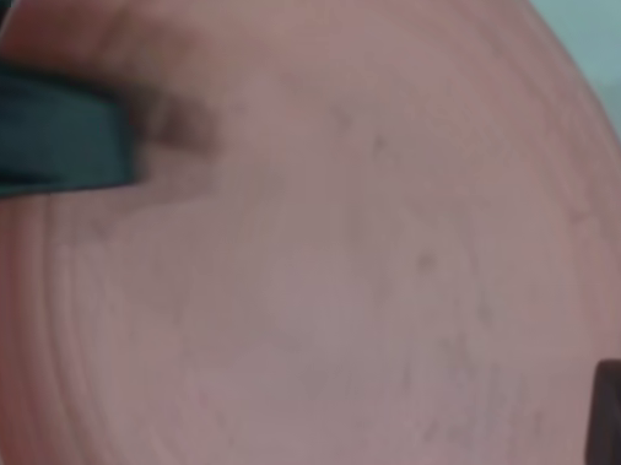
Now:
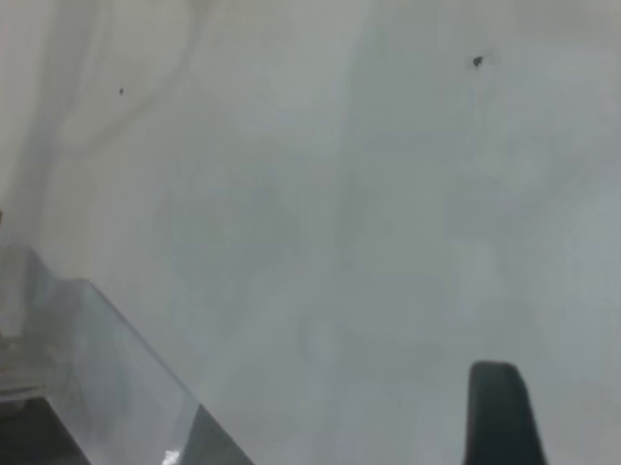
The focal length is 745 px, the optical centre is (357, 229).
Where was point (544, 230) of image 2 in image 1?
out of view
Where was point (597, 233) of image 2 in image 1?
out of view
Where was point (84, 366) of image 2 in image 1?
hidden
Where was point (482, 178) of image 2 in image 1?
out of view
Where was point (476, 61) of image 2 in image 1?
out of view
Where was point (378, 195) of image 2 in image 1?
out of view
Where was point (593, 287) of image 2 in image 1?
out of view
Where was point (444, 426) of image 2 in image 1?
out of view
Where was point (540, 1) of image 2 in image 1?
out of view
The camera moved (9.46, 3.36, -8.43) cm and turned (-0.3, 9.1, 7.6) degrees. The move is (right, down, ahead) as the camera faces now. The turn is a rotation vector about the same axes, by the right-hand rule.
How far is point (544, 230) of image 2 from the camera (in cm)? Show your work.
Same point in image 1: out of view, so can't triangulate
Depth by eye ≈ 28.1 cm
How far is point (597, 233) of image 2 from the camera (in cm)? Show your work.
Same point in image 1: out of view, so can't triangulate
Depth by eye ≈ 26.7 cm
